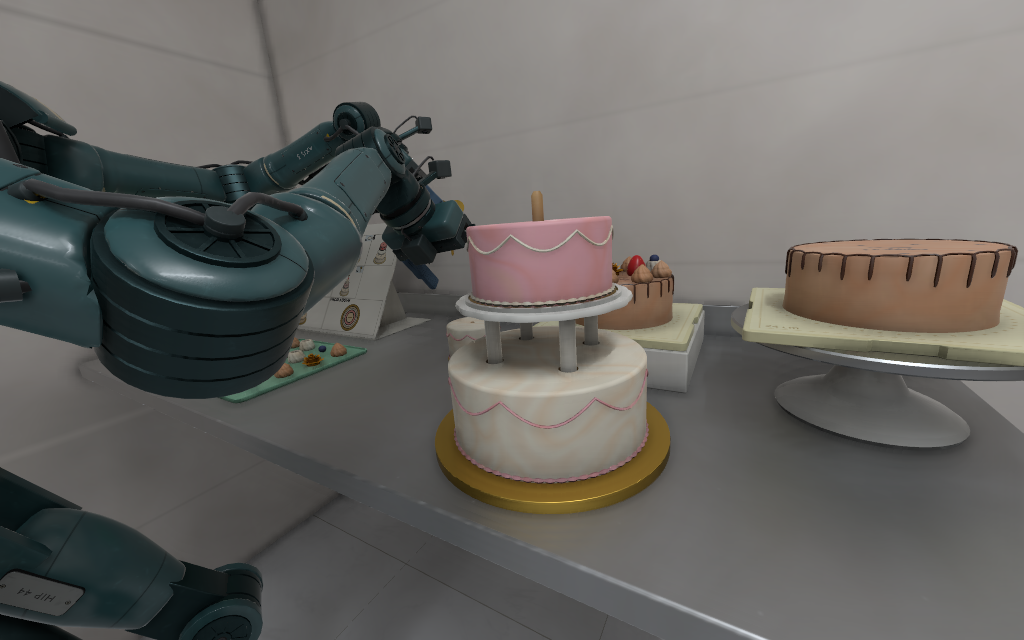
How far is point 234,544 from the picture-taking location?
1.22m

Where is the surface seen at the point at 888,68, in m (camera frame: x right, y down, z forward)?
(0.548, -0.366, 0.564)

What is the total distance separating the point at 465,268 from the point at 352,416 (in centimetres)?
57.7

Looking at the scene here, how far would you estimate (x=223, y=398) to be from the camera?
629 mm

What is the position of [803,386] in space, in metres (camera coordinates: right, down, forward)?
(0.362, 0.083, 0.481)

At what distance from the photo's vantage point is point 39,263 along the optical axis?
153 millimetres

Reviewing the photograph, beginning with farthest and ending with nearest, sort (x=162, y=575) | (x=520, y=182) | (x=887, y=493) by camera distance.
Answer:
(x=520, y=182), (x=162, y=575), (x=887, y=493)

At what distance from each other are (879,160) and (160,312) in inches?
33.99

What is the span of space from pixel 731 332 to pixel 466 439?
0.59 metres

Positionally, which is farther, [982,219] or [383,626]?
[383,626]

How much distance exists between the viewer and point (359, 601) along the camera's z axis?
3.591ft

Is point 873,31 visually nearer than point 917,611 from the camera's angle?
No

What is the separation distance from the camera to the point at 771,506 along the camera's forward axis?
32.6 cm

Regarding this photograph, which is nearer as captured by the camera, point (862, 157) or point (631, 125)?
point (862, 157)

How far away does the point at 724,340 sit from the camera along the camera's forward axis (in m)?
0.73

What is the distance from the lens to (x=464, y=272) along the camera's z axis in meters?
1.05

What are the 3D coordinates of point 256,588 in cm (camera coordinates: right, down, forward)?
(-41.7, 43.9, 63.3)

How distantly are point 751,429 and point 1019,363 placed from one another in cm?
20.5

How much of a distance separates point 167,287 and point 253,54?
57.07 inches

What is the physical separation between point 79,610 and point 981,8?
4.527 feet

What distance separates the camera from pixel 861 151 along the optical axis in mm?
600

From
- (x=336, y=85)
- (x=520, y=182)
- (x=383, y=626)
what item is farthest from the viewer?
(x=336, y=85)

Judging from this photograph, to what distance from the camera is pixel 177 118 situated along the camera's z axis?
1.04 m
